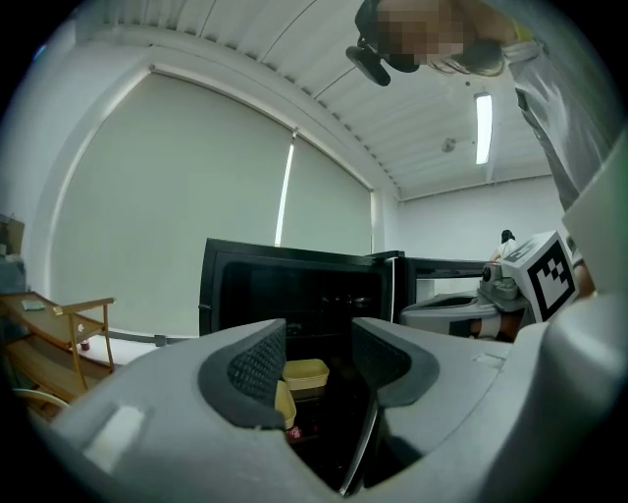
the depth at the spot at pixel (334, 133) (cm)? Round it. Around 156cm.
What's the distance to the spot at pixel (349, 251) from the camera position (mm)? Its depth is about 1934mm.
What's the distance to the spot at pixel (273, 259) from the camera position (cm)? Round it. I'd say 24cm.
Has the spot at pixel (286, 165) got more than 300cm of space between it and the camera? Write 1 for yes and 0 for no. 0
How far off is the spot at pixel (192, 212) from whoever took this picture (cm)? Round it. Approximately 81cm.
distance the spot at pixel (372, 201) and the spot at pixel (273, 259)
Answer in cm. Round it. About 266cm, straight-line.
